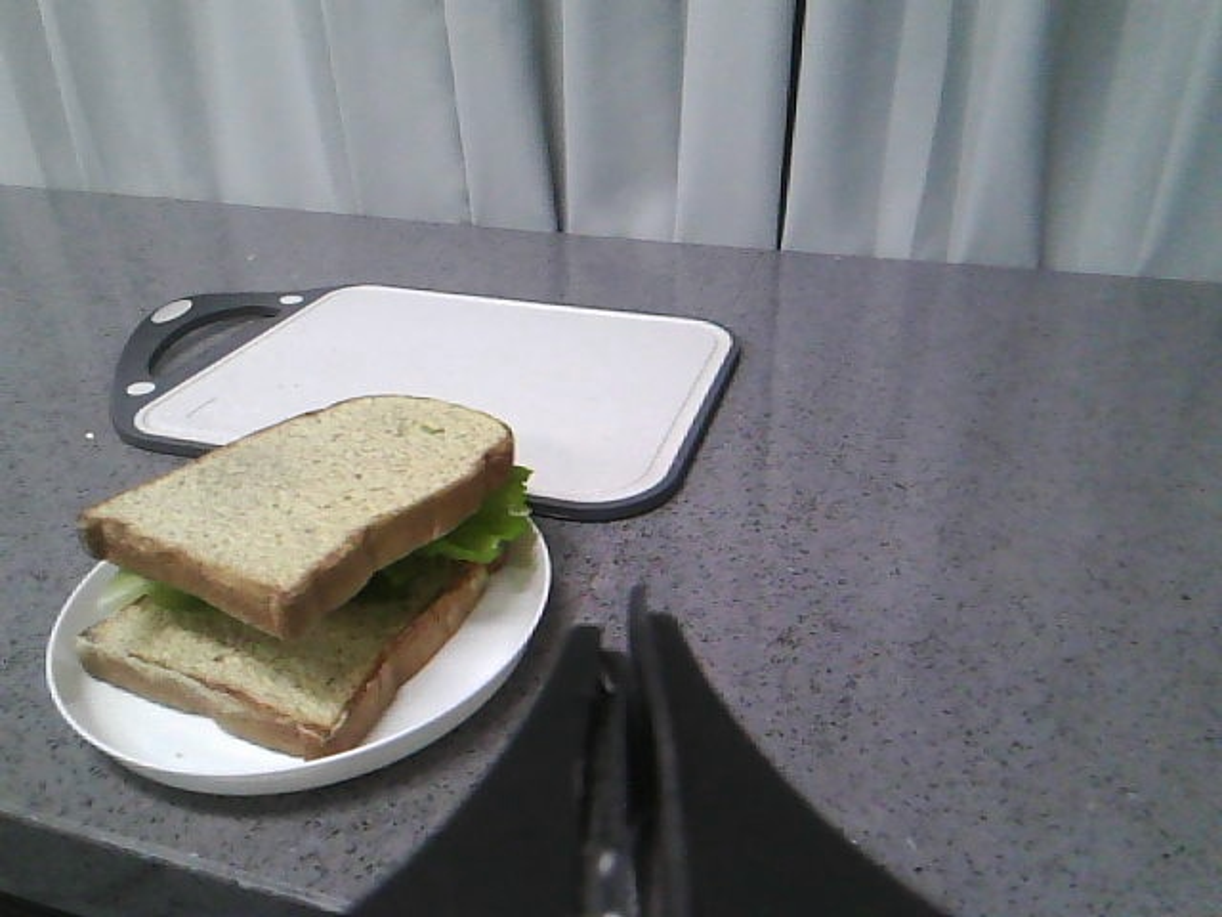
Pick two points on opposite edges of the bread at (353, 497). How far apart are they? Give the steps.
True size ≈ 13.8 cm
Edge pixels: (168, 584), (507, 426)
Apparent size = √((507 - 168)² + (584 - 426)²) = 374 px
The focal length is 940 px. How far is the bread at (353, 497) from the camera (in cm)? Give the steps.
Distance from the camera = focal length × true size / apparent size = 940 × 13.8 / 374 = 34.7 cm
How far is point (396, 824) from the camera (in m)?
0.295
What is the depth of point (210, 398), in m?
0.545
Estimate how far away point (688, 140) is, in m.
0.772
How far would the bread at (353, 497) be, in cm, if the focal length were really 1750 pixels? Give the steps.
Distance from the camera = focal length × true size / apparent size = 1750 × 13.8 / 374 = 64.6 cm
